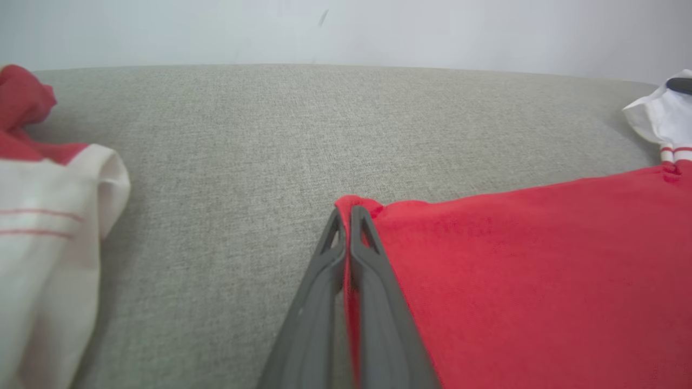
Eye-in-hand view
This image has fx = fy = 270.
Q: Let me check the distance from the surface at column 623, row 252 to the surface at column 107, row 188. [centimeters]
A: 22.7 centimeters
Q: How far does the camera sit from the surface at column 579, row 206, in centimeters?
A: 14.5 centimeters
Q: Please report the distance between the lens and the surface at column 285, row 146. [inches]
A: 5.6 inches
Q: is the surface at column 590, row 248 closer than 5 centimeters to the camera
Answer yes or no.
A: no
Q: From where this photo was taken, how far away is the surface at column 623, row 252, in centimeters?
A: 12.7 centimeters
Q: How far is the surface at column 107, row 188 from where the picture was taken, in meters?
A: 0.084 meters
